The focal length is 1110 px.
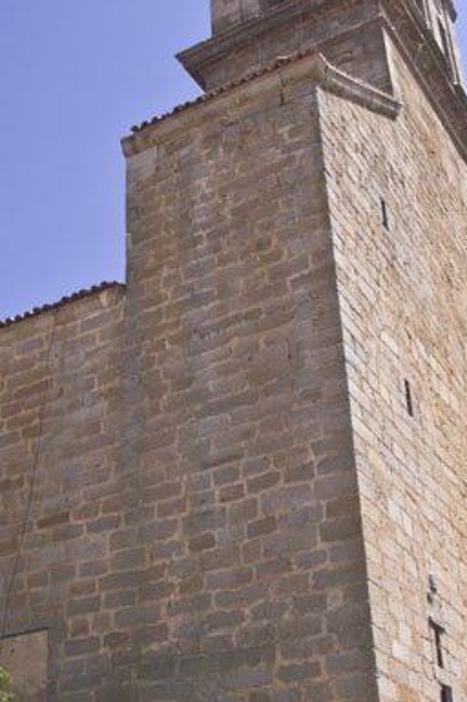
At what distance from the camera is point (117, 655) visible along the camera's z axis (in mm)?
8918

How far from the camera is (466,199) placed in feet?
51.2

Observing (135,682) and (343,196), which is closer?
(135,682)

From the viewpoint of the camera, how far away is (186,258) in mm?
10408

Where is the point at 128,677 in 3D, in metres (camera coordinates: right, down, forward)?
(-0.84, 2.61, 8.68)

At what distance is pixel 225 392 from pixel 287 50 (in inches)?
284

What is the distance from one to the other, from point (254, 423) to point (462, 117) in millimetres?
8537

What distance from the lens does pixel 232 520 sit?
876cm

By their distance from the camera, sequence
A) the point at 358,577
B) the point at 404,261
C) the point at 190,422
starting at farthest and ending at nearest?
the point at 404,261
the point at 190,422
the point at 358,577

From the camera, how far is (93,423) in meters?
10.3

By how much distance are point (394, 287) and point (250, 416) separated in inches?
101

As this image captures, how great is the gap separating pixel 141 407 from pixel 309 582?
2.54 m

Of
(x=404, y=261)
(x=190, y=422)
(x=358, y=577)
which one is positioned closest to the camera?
(x=358, y=577)

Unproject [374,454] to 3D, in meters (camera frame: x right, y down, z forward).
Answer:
(1.14, 0.84, 8.93)

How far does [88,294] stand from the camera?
1097 centimetres

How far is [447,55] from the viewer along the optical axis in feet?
60.9

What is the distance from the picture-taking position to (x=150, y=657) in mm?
8654

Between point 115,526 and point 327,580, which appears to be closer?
point 327,580

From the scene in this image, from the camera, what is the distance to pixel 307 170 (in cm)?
1008

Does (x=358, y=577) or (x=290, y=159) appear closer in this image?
(x=358, y=577)

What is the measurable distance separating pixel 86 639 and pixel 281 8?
9395 millimetres

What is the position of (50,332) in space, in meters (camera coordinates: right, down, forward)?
(-1.85, -0.18, 11.13)

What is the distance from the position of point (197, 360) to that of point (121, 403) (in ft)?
3.00
